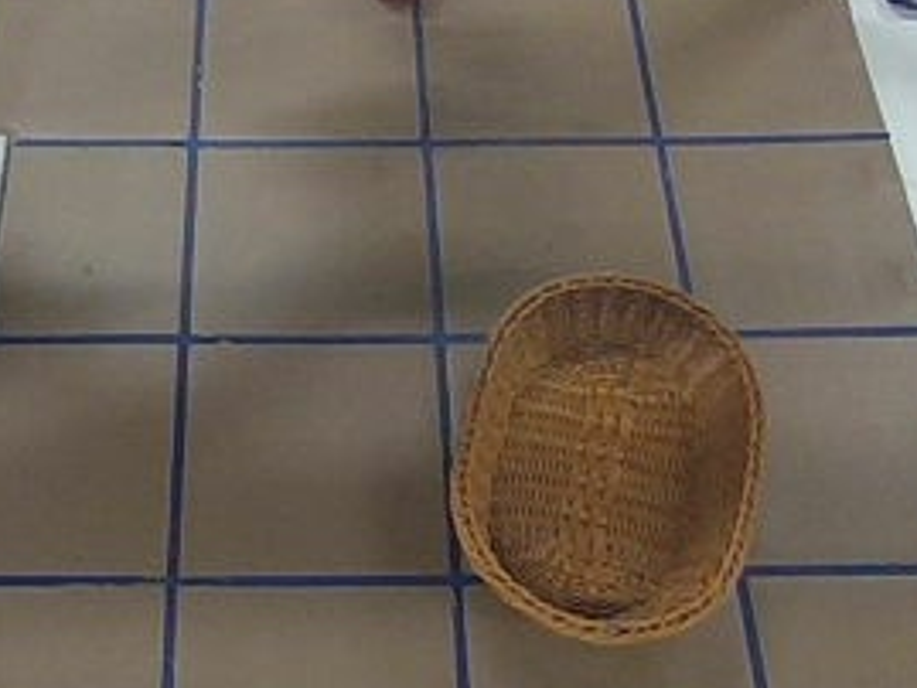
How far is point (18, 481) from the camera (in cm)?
111.5
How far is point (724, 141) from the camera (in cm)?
130.1
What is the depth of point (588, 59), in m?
1.356
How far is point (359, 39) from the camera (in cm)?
137.6
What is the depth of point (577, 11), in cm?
139.3
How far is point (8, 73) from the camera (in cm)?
134.8
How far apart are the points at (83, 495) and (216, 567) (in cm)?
13.7
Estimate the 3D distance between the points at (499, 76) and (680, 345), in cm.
39.2
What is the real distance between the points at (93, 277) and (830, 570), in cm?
71.7
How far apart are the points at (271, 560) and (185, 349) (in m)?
0.228
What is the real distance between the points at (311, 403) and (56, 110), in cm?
44.2
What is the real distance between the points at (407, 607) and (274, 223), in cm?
42.0
